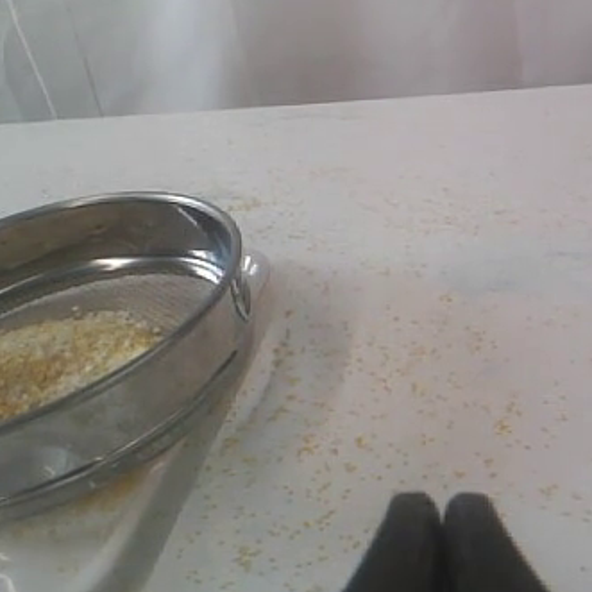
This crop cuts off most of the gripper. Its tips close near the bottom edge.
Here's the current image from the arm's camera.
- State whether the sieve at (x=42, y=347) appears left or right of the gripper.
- Left
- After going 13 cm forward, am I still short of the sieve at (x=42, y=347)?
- Yes
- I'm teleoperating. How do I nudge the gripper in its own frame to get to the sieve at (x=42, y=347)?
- 18.3 cm to the left, 8.5 cm down, 30.1 cm forward
